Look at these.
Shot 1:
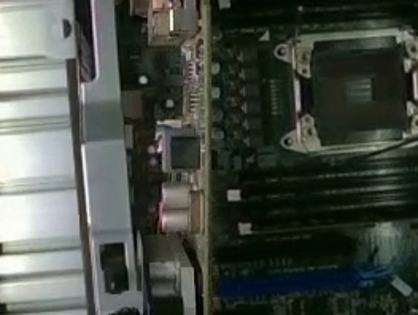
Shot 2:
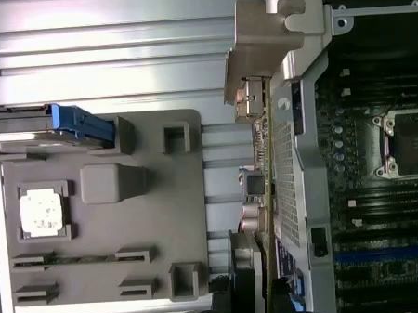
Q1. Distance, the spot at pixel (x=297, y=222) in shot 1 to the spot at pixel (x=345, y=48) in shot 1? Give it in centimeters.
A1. 11.2 centimetres

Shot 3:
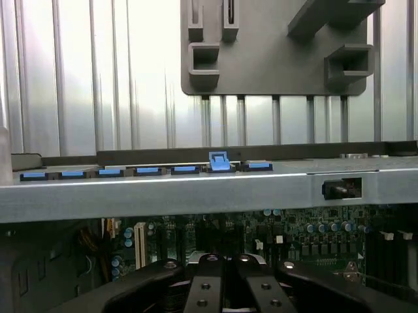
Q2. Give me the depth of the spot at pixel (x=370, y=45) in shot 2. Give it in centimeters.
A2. 33.2 centimetres

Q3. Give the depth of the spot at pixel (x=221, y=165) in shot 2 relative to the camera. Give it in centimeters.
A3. 41.0 centimetres

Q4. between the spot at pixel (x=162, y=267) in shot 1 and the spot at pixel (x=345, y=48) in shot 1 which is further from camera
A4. the spot at pixel (x=345, y=48) in shot 1

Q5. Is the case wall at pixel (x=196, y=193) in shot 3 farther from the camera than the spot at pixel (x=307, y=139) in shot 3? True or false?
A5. false

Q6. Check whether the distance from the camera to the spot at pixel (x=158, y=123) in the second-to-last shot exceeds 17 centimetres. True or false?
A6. true

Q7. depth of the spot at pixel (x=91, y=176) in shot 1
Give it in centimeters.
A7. 23.8 centimetres

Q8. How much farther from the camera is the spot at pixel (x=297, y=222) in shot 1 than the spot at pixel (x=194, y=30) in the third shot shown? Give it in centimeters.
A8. 14.4 centimetres

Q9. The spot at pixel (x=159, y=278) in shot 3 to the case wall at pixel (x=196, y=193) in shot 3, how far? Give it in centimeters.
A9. 4.0 centimetres

